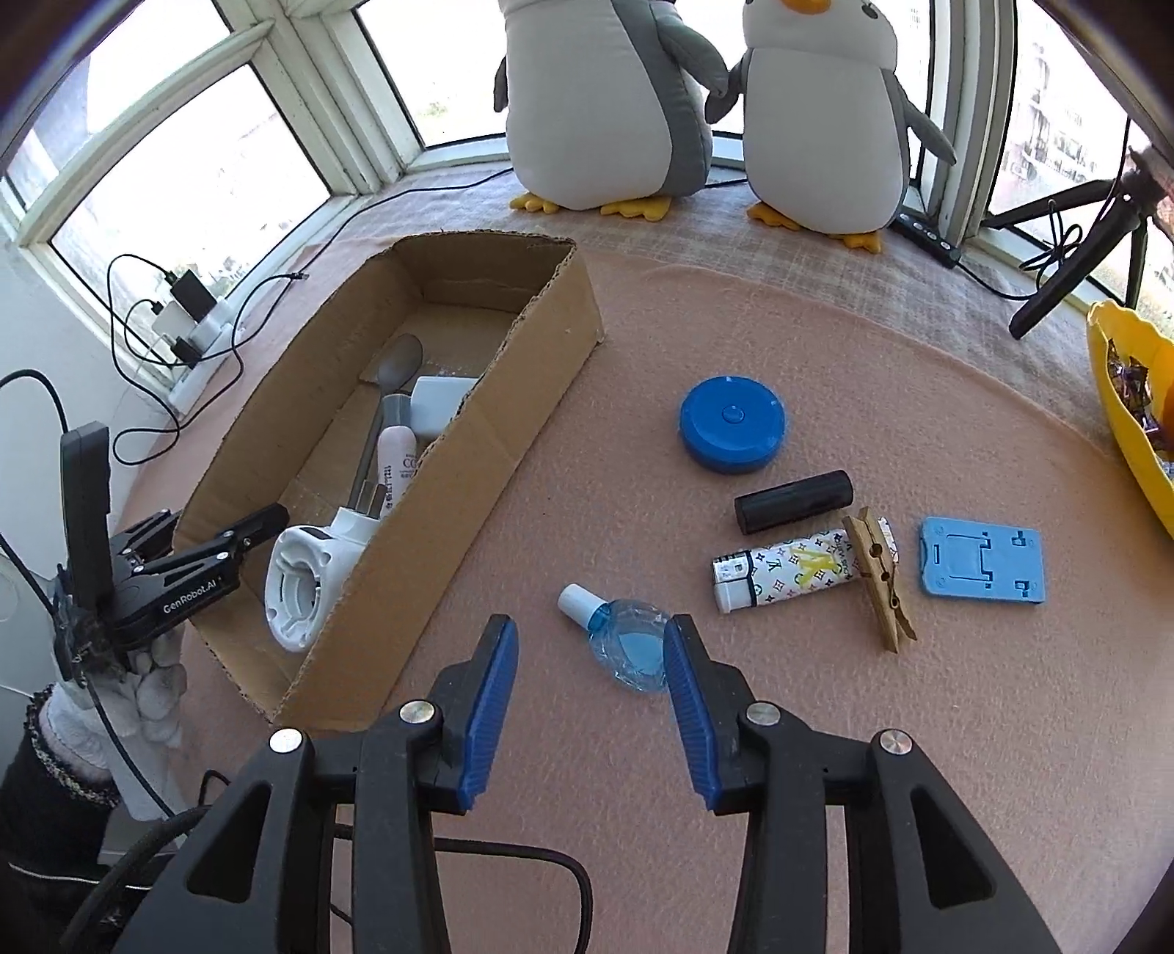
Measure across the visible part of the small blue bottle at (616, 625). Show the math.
True span: about 2.8 cm
Edge pixels: (605, 668), (624, 598)
Span in pixels = sqrt((624 - 605)^2 + (668 - 598)^2) = 73 px
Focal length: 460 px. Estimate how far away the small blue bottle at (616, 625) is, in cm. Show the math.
Distance from the camera = focal length * true span / span in pixels = 460 * 2.8 / 73 = 17.6 cm
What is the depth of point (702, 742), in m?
0.074
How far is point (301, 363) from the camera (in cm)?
24.2
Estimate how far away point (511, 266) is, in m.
0.236
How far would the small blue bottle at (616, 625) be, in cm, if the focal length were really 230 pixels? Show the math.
Distance from the camera = focal length * true span / span in pixels = 230 * 2.8 / 73 = 8.8 cm
